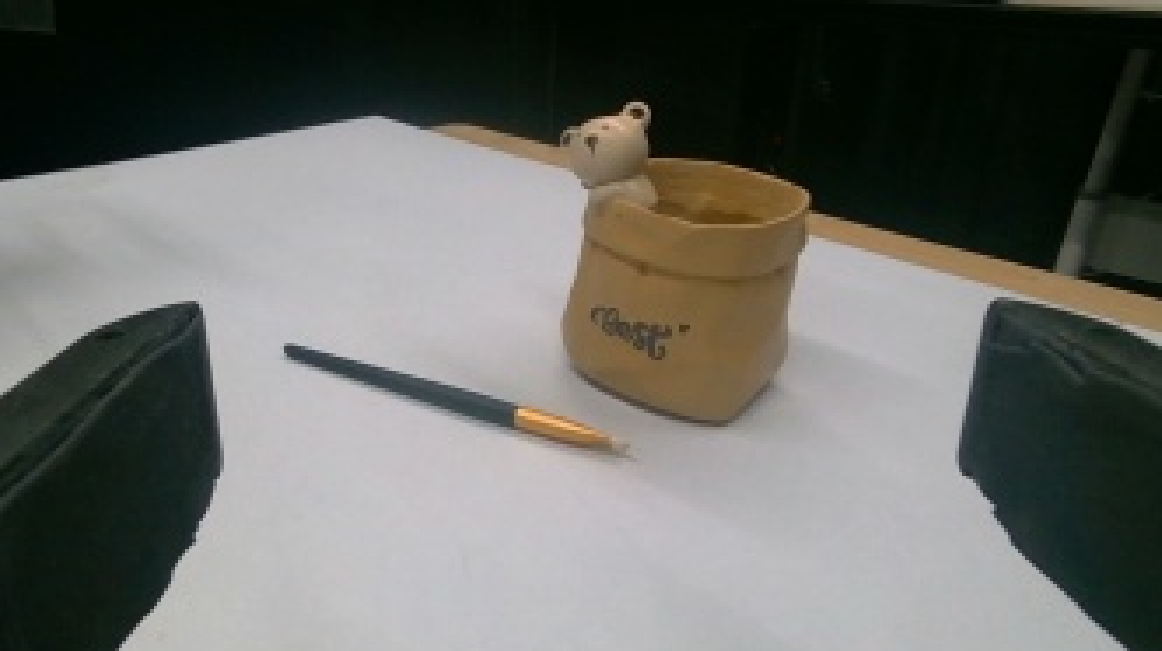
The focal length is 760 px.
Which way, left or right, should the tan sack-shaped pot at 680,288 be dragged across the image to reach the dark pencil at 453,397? left
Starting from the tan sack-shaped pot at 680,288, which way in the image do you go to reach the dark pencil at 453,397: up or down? down
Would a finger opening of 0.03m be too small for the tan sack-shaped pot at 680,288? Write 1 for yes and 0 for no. 1
